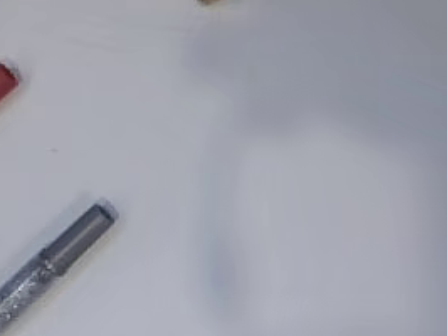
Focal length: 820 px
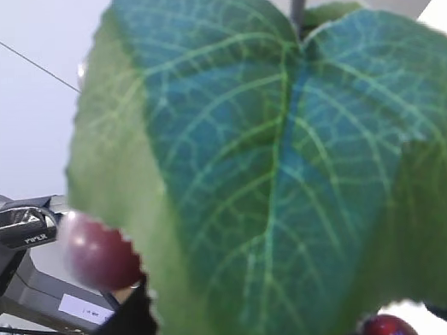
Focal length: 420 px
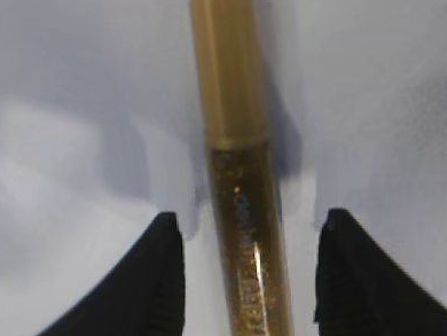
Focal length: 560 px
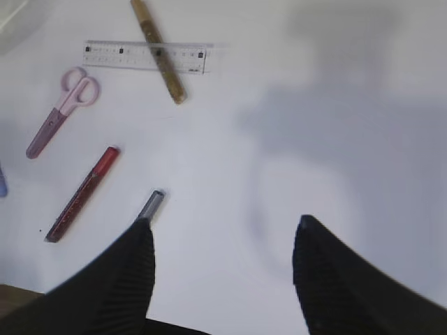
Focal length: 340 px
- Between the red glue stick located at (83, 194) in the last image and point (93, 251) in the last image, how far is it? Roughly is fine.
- 6 centimetres
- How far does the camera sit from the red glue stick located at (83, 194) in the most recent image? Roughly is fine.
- 38 centimetres
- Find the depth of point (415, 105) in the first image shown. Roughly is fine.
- 33 centimetres
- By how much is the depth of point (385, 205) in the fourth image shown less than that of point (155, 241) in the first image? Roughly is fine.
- 5 centimetres
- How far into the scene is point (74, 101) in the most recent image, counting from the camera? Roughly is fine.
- 39 centimetres
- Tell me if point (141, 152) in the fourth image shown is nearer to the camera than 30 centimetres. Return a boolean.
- false
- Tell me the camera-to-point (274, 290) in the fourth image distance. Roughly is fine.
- 32 centimetres
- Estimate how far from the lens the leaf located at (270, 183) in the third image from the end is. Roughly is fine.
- 6 centimetres
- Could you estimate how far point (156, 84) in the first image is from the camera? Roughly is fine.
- 35 centimetres
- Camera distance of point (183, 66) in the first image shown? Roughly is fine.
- 35 centimetres
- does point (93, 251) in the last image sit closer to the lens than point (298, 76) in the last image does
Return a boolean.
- false
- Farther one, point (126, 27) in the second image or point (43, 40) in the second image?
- point (43, 40) in the second image
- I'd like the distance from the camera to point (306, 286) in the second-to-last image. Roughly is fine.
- 14 centimetres
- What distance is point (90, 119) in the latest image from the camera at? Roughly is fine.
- 39 centimetres
